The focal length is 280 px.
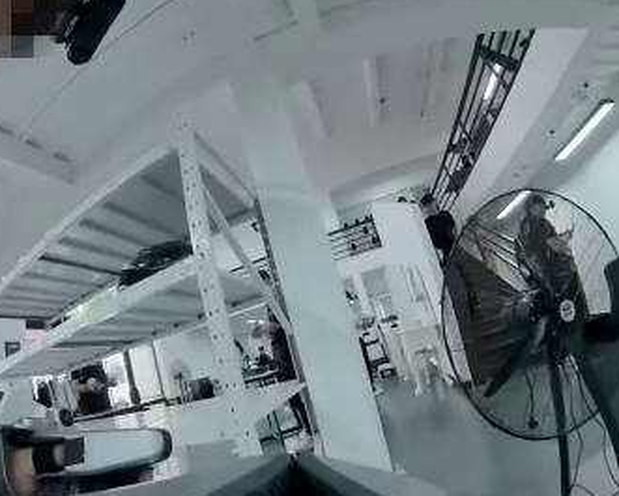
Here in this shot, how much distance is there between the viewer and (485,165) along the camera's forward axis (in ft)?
12.296

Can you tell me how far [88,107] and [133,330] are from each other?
1.476 meters

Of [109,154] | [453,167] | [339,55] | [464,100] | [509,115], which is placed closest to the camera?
[339,55]

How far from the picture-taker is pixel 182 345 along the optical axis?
6178mm

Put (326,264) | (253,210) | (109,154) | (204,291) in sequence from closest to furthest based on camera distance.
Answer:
(204,291) → (326,264) → (253,210) → (109,154)

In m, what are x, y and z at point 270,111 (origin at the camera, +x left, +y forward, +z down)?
(0.190, 1.404, -0.689)

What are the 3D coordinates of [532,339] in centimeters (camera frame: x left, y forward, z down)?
(-66.6, 68.4, 23.7)

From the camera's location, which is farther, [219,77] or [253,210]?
[219,77]

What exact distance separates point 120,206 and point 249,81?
0.975 m

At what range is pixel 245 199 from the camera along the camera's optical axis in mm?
1324

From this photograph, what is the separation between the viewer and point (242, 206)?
137.4 cm

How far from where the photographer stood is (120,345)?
1.397 meters

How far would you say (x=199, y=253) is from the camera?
2.321ft

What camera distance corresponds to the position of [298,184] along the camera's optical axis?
4.070ft

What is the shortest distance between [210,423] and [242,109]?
143.9 cm

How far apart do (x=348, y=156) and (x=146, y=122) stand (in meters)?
5.981

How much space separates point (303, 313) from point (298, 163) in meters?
0.660

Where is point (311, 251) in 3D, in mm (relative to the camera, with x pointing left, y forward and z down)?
(-8, 1135, 13)

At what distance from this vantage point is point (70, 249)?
1103 mm

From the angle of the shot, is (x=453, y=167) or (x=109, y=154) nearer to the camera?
(x=109, y=154)

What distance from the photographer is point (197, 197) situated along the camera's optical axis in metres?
0.765

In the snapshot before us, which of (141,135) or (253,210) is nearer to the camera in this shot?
(253,210)

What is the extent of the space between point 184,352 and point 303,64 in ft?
21.207
